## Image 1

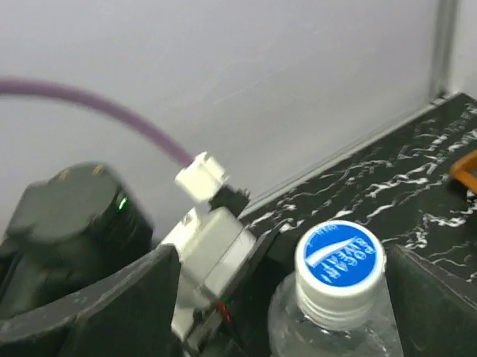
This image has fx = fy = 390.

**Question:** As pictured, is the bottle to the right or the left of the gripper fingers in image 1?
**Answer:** Right.

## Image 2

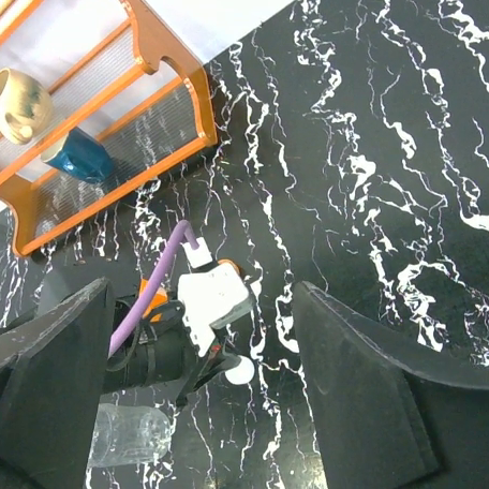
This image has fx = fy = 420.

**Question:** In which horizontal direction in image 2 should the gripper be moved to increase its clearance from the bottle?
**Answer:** Right.

